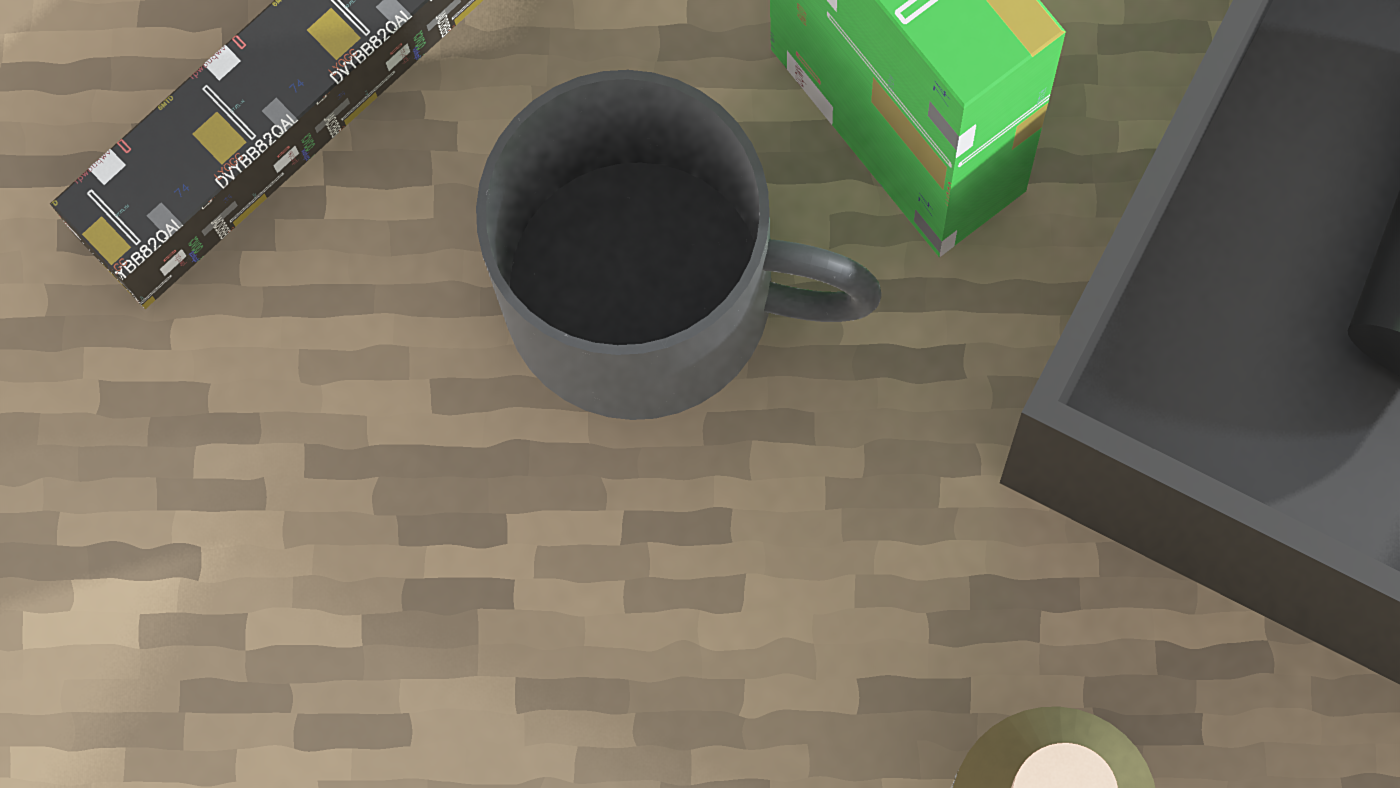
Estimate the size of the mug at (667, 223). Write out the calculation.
Real size: about 9.0 cm
Edges: (502, 311), (763, 173)
Apparent size = sqrt((763 - 502)^2 + (311 - 173)^2) = 295 px
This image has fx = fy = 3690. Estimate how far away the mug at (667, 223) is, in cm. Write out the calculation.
Distance = focal length * real size / apparent size = 3690 * 9.0 / 295 = 112.6 cm
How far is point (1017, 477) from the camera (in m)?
1.191
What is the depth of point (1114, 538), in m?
1.206
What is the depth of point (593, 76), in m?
1.138
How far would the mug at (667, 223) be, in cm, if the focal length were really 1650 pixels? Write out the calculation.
Distance = focal length * real size / apparent size = 1650 * 9.0 / 295 = 50.3 cm
